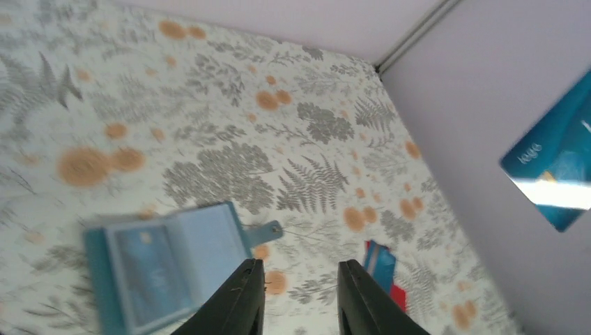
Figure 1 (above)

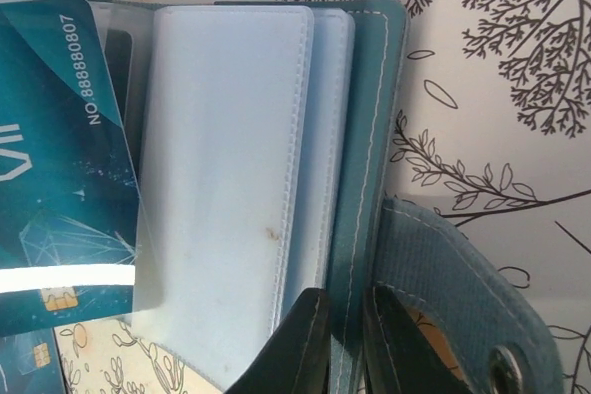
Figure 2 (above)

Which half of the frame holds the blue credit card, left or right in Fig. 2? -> left
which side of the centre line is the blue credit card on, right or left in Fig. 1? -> right
